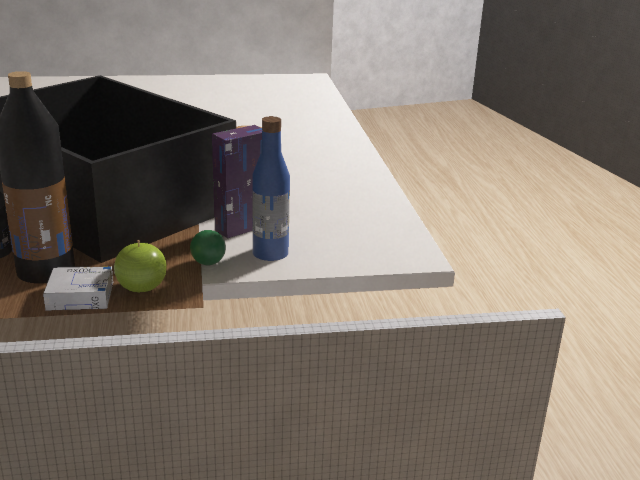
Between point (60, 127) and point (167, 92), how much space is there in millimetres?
570

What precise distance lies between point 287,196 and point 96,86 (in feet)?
1.939

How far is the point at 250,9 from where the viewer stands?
2.236m

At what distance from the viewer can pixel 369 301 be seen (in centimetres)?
258.1

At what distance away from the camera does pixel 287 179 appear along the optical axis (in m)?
1.259

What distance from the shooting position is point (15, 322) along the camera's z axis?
2.402m

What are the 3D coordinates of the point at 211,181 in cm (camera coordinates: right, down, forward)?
(-19.1, -10.3, 141.0)

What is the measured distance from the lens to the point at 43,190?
115.6 cm

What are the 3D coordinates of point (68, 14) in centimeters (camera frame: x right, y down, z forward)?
(-68.0, -61.0, 216.3)

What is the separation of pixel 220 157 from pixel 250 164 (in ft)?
0.178

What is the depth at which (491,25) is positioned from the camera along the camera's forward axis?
437.6 centimetres

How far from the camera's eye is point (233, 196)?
1.346m

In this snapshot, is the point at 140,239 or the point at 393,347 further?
the point at 140,239

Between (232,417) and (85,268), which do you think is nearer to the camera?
(232,417)

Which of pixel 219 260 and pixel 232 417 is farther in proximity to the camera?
pixel 219 260

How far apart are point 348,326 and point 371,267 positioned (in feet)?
1.307

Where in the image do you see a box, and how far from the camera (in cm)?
(78,288), 115.1 cm

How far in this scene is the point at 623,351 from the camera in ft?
7.787
